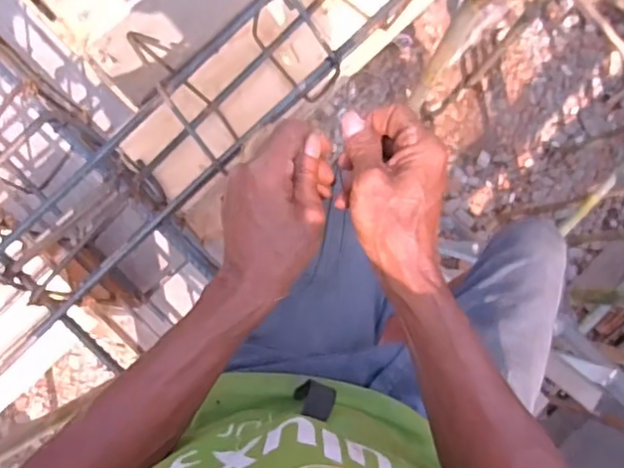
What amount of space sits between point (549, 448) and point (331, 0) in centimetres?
72.1

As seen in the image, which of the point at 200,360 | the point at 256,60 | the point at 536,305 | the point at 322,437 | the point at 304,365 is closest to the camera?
the point at 322,437

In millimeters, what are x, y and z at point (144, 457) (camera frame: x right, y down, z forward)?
(-108, 145, 384)

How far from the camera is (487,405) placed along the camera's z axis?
370 mm

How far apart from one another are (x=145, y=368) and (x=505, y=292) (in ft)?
1.313

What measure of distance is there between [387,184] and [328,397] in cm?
17.0

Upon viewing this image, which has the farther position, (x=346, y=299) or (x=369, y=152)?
(x=346, y=299)

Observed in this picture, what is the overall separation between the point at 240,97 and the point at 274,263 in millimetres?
512

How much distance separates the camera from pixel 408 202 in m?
0.390

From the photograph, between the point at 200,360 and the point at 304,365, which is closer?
the point at 200,360

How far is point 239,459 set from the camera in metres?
0.349

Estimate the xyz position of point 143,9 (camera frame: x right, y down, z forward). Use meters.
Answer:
(-0.167, -0.223, 0.653)

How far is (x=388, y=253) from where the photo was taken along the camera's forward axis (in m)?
0.391

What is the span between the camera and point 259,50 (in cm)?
88.4

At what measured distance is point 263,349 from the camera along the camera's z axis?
1.677 ft

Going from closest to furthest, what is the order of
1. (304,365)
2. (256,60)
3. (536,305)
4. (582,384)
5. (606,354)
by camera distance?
(304,365) < (536,305) < (256,60) < (582,384) < (606,354)

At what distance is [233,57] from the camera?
34.84 inches

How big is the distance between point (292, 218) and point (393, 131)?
94 millimetres

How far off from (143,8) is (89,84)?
536 mm

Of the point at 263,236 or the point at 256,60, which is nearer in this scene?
the point at 263,236

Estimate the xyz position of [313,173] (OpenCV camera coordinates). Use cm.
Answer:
(0.2, -4.2, 43.8)

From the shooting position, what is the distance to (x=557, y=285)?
66.1 centimetres

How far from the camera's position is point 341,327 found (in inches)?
21.79
